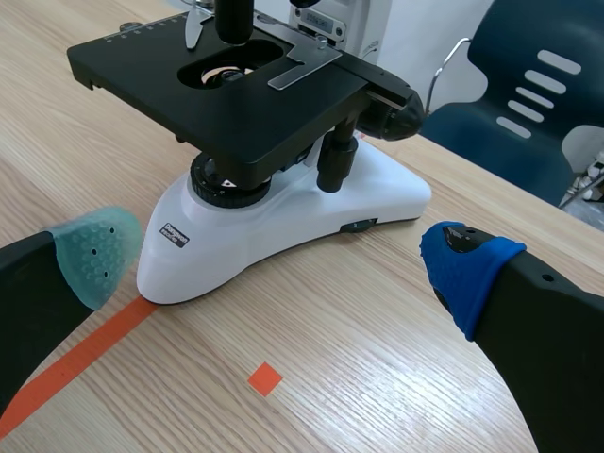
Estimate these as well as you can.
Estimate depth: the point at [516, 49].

It's about 0.977 metres away.

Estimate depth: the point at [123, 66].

It's about 0.204 metres away.

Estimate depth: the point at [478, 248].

It's about 0.093 metres away.

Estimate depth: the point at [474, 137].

It's about 1.110 metres away.

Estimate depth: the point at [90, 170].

It's about 0.386 metres away.

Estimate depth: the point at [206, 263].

It's about 0.283 metres away.

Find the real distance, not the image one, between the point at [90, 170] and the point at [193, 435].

Approximately 0.287 metres.

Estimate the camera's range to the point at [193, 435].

It's 0.250 metres away.

